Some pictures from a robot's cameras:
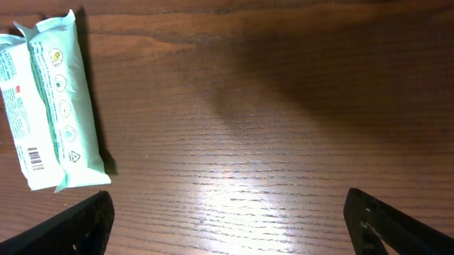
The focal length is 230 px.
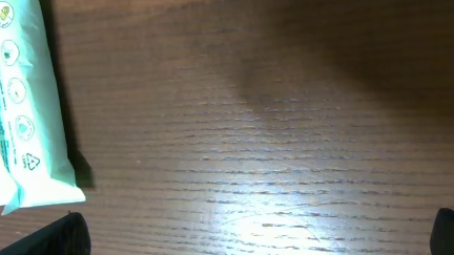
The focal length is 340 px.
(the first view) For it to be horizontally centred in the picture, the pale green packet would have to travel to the right.
